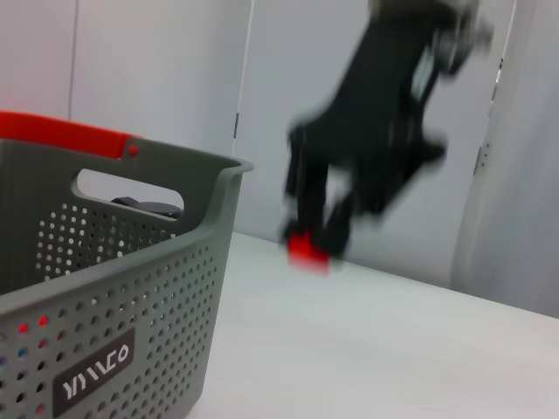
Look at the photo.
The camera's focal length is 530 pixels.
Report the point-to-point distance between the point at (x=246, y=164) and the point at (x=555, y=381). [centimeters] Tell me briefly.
Close to 42.2 centimeters.
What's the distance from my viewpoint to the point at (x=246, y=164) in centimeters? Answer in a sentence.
The camera is 39.5 centimeters from the point at (x=246, y=164).
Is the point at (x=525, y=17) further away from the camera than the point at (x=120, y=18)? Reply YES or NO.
YES
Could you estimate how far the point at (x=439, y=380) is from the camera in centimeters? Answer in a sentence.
The camera is 53.2 centimeters from the point at (x=439, y=380).
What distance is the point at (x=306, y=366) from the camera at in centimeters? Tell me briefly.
Depth: 51.6 centimeters.
